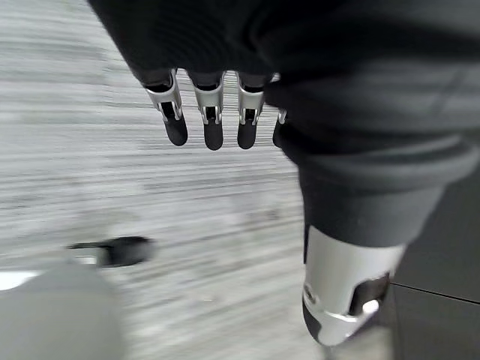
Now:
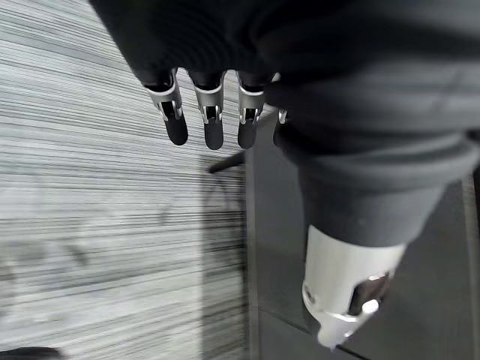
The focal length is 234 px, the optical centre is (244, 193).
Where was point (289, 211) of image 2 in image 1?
hidden
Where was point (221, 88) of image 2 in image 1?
on the gripper
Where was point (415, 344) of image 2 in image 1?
out of view
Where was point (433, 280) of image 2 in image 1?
out of view
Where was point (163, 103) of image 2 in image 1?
on the gripper
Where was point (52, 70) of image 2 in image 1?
hidden
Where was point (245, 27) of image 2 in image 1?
on the gripper
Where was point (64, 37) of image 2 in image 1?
hidden
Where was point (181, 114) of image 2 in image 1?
on the gripper
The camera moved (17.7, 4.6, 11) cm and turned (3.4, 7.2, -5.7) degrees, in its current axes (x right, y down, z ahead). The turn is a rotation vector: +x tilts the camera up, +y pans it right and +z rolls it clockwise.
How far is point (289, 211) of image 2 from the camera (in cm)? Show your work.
In image 1: hidden, so can't triangulate
Depth ≈ 46.5 cm
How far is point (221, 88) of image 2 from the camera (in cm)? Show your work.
In image 1: it moves with the camera, so can't triangulate
Depth ≈ 14.5 cm
